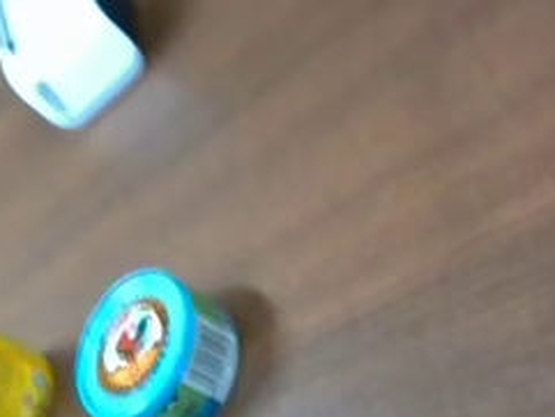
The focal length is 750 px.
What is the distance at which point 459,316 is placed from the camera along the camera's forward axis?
27.1 cm

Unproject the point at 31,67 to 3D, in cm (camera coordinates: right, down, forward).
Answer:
(-16.8, -9.7, 49.9)

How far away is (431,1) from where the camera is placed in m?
0.36

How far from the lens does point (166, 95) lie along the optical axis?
475 mm

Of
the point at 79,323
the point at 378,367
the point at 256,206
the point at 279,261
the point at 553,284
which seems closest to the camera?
the point at 553,284

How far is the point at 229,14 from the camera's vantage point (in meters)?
0.47

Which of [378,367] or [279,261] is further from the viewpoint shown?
[279,261]

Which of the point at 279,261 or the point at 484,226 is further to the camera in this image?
the point at 279,261

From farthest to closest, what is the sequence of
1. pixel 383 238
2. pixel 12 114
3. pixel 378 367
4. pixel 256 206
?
pixel 12 114
pixel 256 206
pixel 383 238
pixel 378 367

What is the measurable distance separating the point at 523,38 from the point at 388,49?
0.06m

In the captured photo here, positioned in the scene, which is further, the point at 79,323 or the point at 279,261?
the point at 79,323

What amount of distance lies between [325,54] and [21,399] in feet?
0.78

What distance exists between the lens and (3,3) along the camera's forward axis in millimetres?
529

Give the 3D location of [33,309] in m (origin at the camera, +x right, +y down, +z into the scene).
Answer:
(-0.157, 0.065, 0.462)

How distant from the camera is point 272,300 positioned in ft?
1.08

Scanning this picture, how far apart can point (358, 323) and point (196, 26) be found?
26.5cm

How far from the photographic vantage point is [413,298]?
11.28 inches

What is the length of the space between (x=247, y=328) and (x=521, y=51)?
5.95 inches

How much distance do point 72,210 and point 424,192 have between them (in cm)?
26.2

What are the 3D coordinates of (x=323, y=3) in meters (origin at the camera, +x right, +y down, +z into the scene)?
(0.021, -0.105, 0.410)

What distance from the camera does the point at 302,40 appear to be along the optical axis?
16.03 inches

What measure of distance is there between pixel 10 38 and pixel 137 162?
149 mm

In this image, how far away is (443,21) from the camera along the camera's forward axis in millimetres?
347
